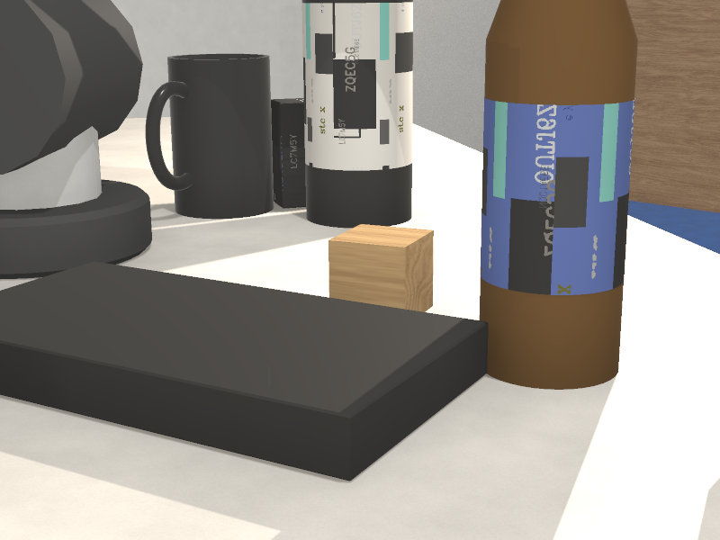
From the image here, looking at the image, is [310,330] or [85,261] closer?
[310,330]

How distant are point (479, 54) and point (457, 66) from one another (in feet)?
0.189

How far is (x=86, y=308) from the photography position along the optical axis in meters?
0.464

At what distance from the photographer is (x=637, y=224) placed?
2.402 ft

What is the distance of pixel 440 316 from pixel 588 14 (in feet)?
0.448

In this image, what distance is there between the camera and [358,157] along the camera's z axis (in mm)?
714

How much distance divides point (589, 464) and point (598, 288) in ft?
0.285

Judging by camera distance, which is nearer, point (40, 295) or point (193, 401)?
point (193, 401)

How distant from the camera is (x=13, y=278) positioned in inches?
23.74

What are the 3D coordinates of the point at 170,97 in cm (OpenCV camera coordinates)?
(-13.6, -12.4, 75.9)

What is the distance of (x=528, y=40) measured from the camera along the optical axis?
400 millimetres

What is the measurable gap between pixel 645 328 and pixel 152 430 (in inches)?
9.70

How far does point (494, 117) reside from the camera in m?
0.420

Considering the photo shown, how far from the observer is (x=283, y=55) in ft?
17.499

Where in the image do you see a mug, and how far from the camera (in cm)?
[216,135], 74.4 cm

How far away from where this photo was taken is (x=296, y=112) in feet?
2.554

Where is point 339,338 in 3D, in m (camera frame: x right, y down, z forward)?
(-0.008, 0.027, 0.420)

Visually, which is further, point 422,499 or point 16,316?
point 16,316
